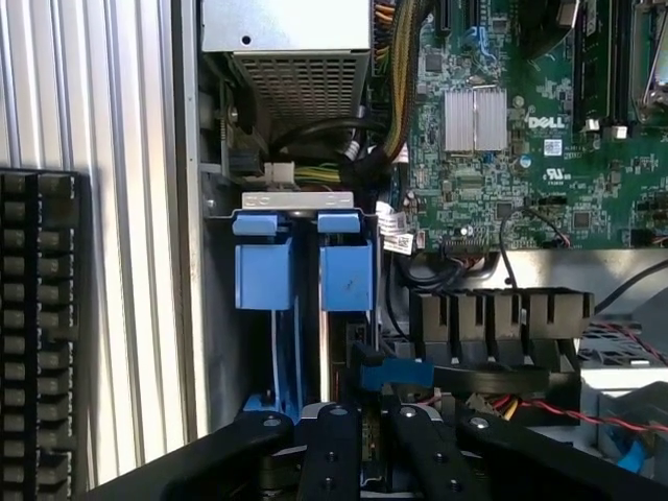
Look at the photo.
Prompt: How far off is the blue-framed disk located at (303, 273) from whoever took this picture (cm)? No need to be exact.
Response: Roughly 20 cm from the viewpoint.

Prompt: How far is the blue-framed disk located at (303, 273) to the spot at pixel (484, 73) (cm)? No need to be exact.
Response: Estimated: 21 cm.

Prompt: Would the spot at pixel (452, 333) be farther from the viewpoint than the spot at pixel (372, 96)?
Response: No.

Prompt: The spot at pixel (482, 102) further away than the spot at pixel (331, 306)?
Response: Yes.

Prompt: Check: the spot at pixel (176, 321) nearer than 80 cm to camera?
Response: Yes.

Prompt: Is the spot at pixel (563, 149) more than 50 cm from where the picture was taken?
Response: No.

